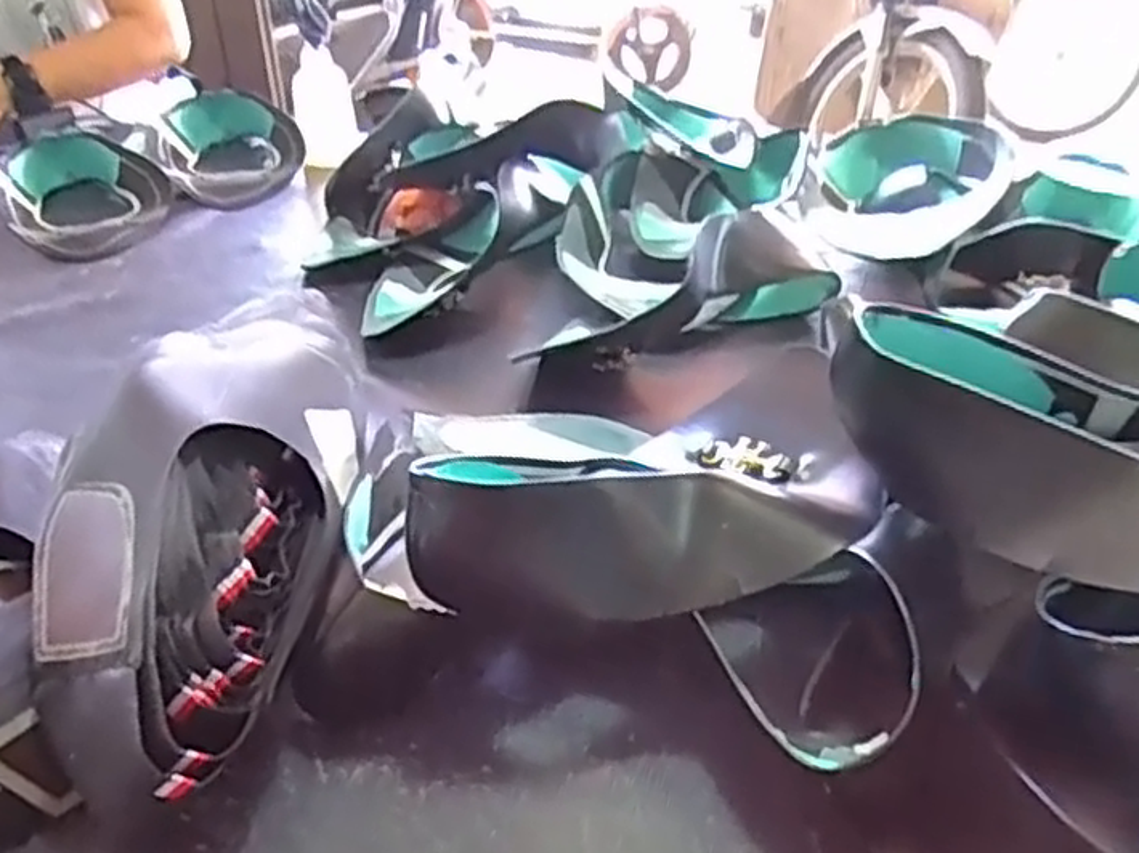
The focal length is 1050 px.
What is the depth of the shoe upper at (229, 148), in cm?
115.4
